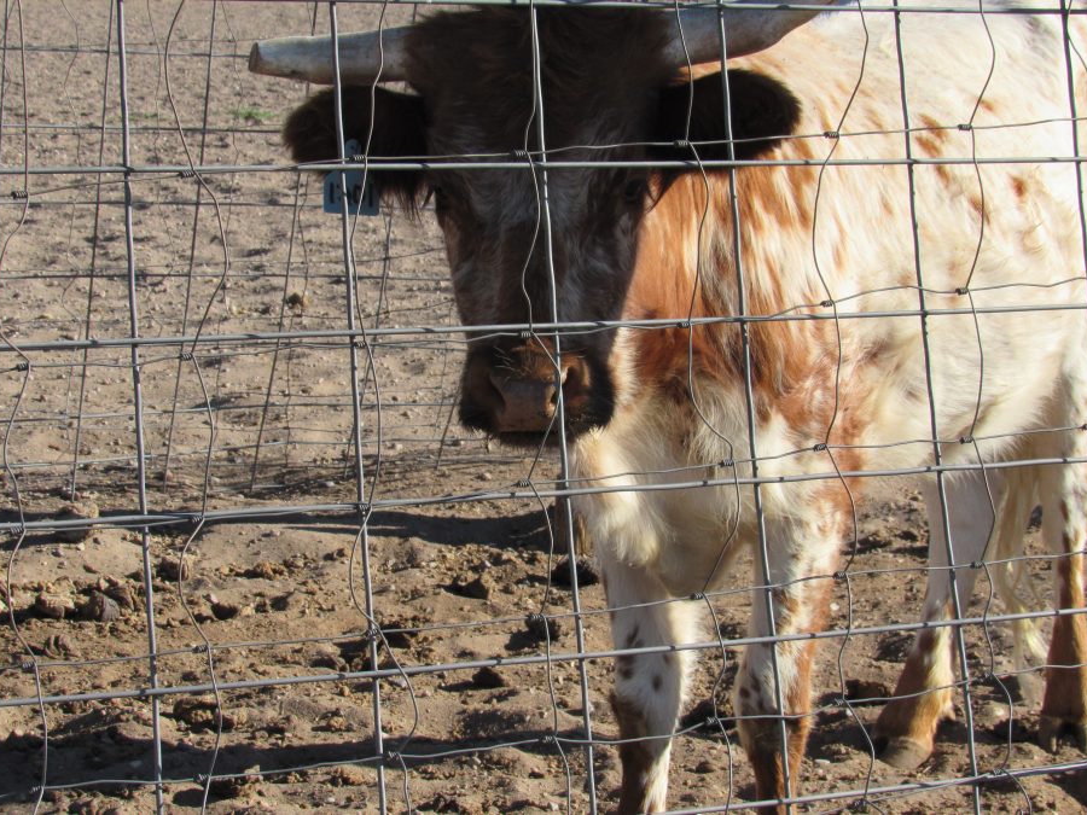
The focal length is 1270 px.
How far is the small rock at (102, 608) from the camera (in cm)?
475.8
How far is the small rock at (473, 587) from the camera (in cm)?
526.2
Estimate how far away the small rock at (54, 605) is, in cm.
471.1
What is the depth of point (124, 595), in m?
4.93
